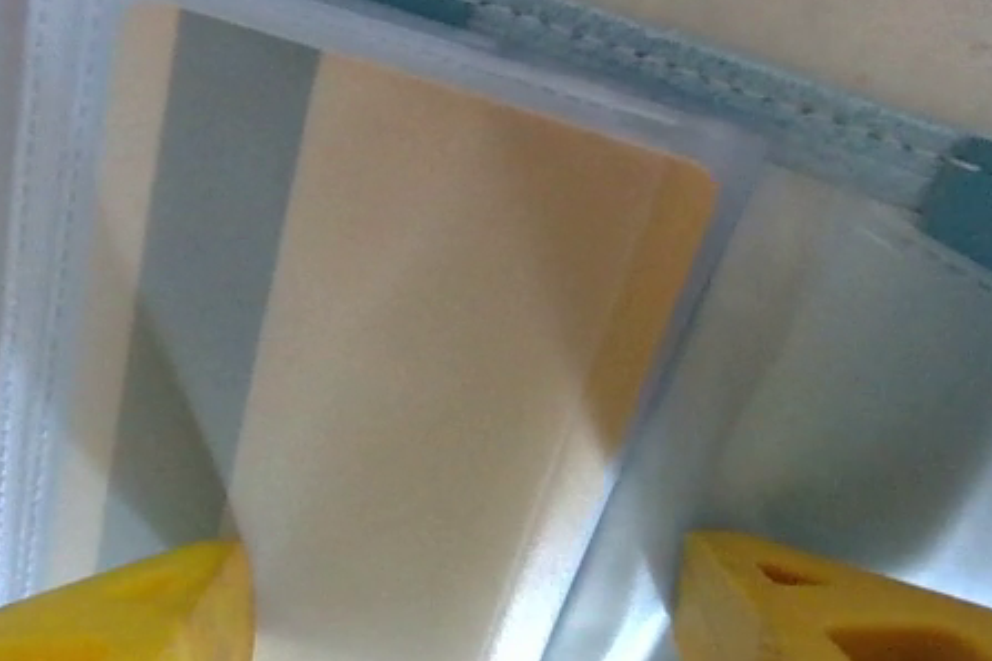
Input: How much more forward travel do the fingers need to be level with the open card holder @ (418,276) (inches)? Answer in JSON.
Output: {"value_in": 0.5}
